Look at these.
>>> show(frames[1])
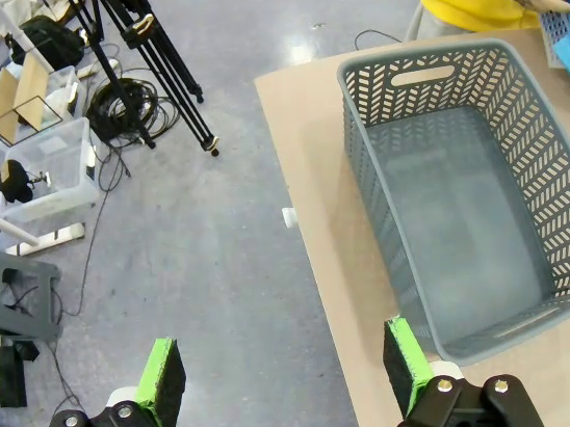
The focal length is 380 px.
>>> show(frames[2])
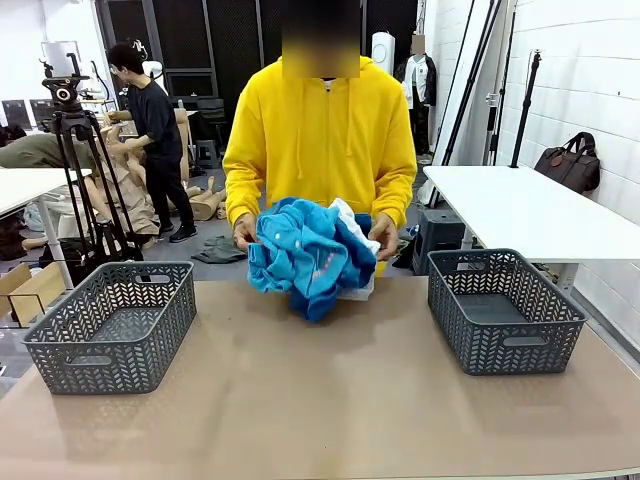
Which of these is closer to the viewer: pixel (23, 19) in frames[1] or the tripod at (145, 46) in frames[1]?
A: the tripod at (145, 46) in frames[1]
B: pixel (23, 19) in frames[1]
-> A: the tripod at (145, 46) in frames[1]
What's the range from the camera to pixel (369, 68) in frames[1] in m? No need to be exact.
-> 0.4 m
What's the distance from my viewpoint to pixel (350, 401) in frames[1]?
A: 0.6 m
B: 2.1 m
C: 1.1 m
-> C: 1.1 m
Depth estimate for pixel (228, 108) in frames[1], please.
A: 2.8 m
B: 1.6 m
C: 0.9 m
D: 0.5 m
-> B: 1.6 m
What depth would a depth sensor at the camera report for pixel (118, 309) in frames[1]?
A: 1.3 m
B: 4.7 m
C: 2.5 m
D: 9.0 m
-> A: 1.3 m
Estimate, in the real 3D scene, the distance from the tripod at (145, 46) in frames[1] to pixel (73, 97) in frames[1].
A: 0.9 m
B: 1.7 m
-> A: 0.9 m
